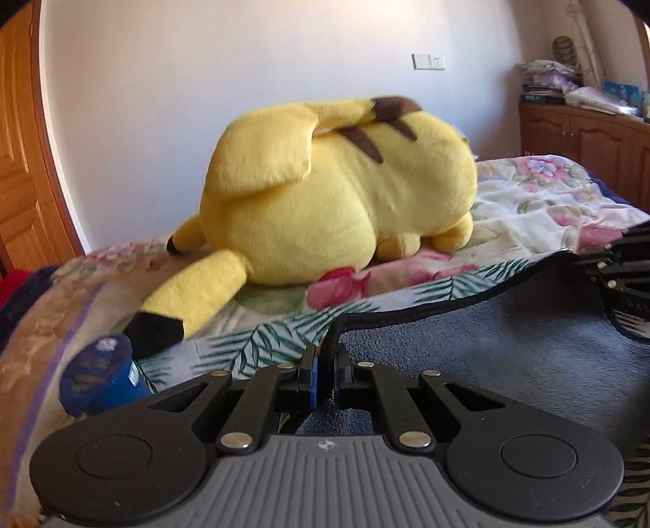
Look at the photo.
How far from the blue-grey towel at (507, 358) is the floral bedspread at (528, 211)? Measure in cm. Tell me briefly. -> approx 44 centimetres
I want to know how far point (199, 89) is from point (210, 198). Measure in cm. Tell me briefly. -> Somewhere around 113 centimetres.
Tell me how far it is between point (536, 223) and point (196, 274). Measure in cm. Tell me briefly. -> 52 centimetres or so.
